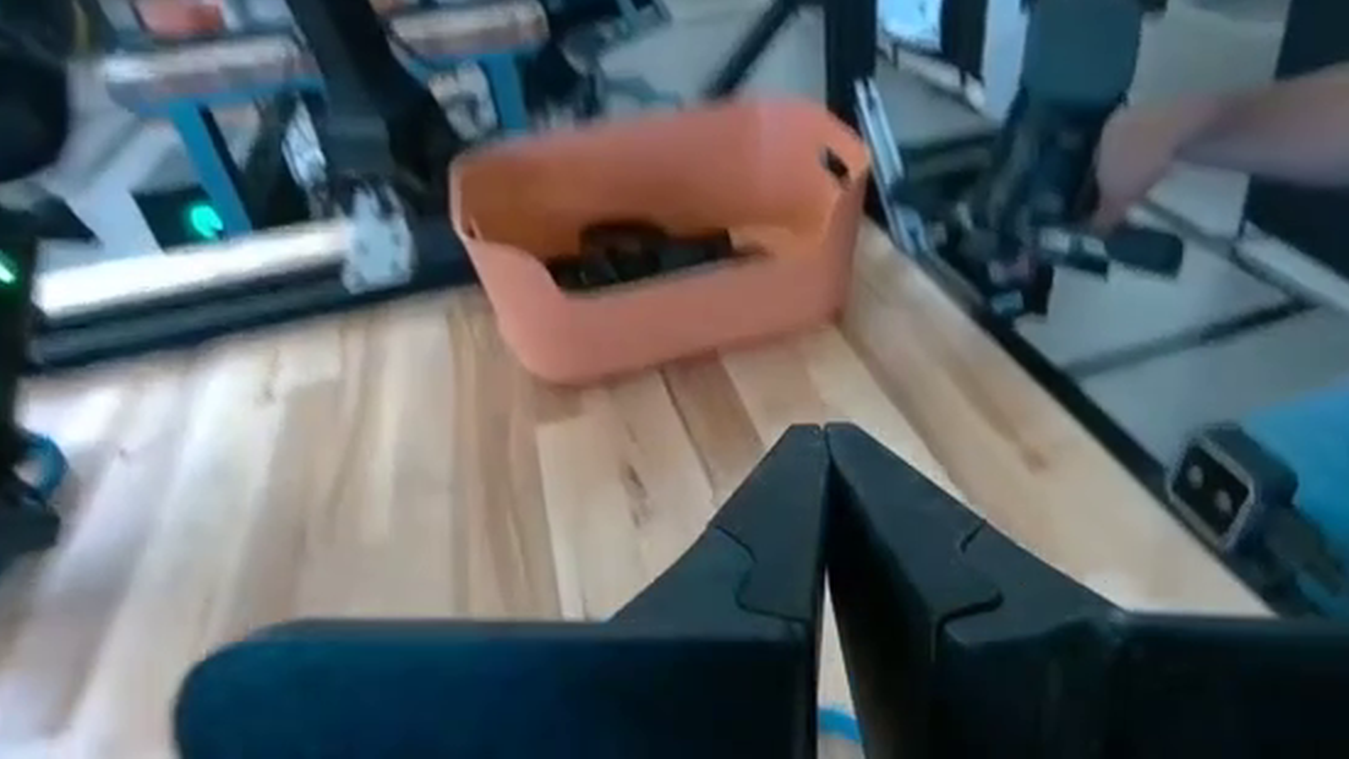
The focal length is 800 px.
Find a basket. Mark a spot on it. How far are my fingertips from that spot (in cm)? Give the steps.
Where the fingertips would meet: at (830, 464), depth ≈ 11.0 cm
Basket: at (743, 167), depth ≈ 66.5 cm
Forward = object depth - fingertip depth = 66.5 - 11.0 = 55.5 cm
Right of the fingertips ≈ -2.2 cm
Down from the fingertips ≈ -15.1 cm
Total distance = √(forward² + right² + down²) = √(55.5² + (-2.2)² + (-15.1)²) = 57.6 cm
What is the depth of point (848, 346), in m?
0.559
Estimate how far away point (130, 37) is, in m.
1.554
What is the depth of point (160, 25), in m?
1.597
